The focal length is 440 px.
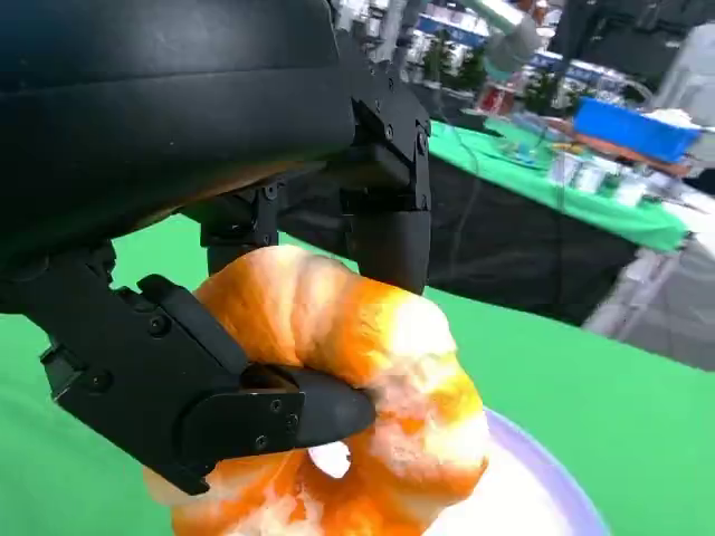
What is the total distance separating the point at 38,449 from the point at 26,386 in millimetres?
53

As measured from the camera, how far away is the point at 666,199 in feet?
3.505

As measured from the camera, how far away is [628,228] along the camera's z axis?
90.3 centimetres

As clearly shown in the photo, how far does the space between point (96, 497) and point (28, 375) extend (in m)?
0.107

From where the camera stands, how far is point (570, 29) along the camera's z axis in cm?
206.4

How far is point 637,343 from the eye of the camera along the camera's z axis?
1.011m

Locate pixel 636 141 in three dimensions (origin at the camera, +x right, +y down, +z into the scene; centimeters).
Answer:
(59.4, -28.2, 94.9)

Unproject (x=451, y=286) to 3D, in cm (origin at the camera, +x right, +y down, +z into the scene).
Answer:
(20.4, 3.9, 102.2)

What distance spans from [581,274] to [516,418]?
27.61 inches

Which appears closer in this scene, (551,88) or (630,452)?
(630,452)

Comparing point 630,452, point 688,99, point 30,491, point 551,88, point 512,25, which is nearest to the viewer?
point 30,491

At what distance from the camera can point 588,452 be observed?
0.353 metres

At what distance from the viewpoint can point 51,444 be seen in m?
0.246

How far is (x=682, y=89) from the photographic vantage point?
1.308 meters

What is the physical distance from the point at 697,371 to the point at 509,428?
363mm

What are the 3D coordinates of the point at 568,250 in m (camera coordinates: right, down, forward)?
(0.442, -0.041, 0.949)

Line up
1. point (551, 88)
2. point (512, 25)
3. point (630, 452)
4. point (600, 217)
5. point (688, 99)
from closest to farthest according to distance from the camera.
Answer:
point (630, 452), point (600, 217), point (688, 99), point (512, 25), point (551, 88)

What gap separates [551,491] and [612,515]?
5.7 cm

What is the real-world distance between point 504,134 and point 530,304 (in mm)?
529

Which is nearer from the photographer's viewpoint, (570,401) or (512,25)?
(570,401)

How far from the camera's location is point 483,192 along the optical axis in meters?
0.930

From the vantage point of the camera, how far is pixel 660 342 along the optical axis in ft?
3.293
